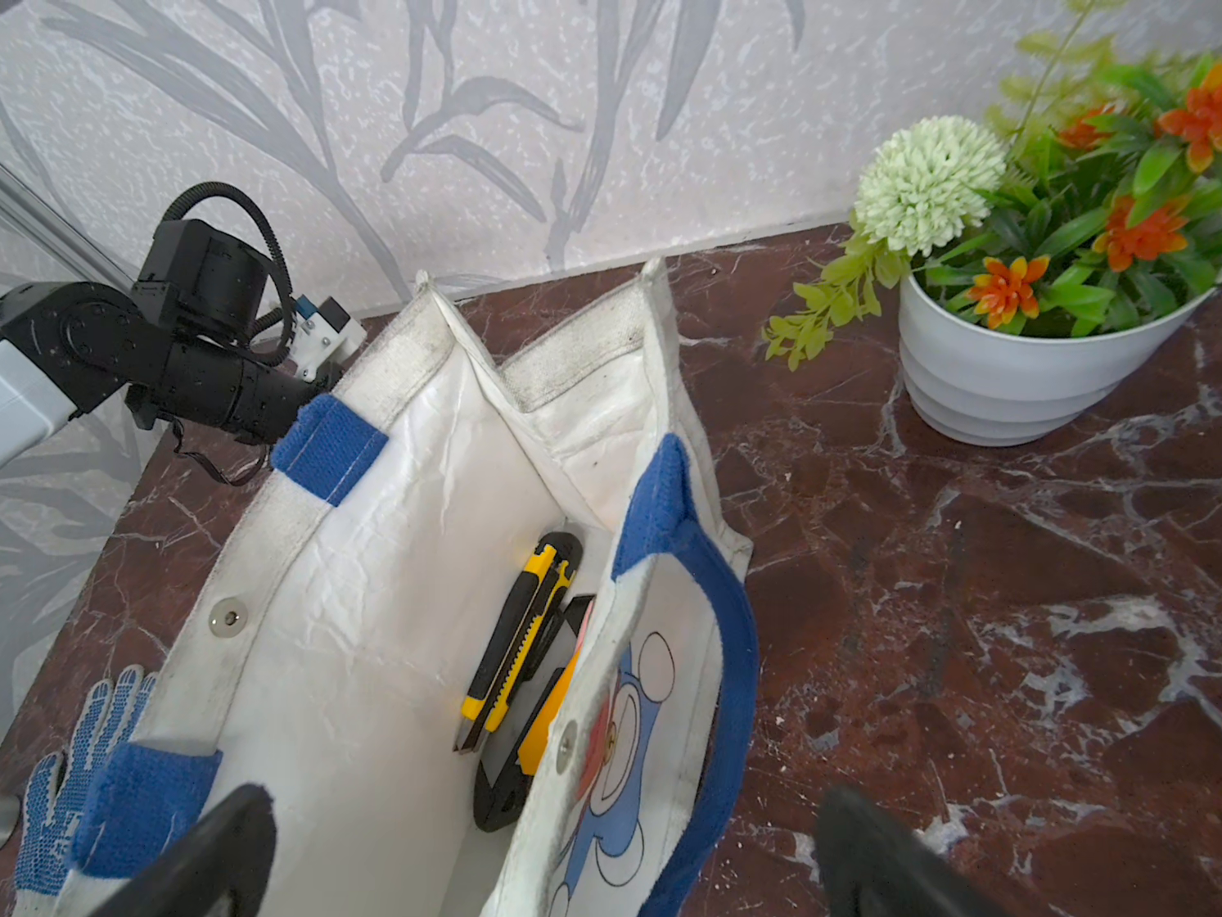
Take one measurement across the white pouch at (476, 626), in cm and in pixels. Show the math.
Physical span ≈ 24.5 cm
Endpoints: (223, 552), (752, 708)
Span in pixels = √((752 - 223)² + (708 - 552)²) = 552 px
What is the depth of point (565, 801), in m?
0.14
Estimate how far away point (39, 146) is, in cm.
60.4
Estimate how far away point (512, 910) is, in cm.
14.4
